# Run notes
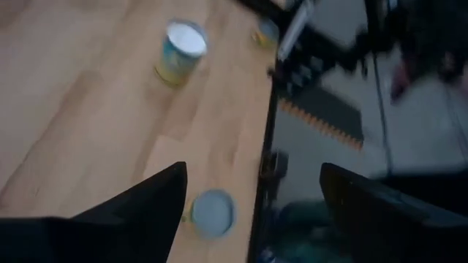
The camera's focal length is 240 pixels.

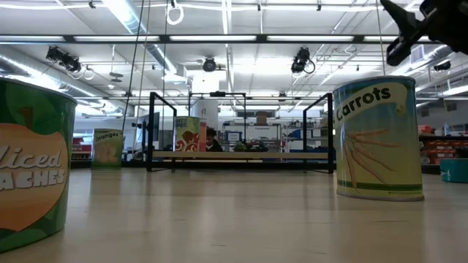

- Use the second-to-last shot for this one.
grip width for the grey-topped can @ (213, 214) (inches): 3
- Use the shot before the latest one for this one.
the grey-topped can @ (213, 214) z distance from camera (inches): 15
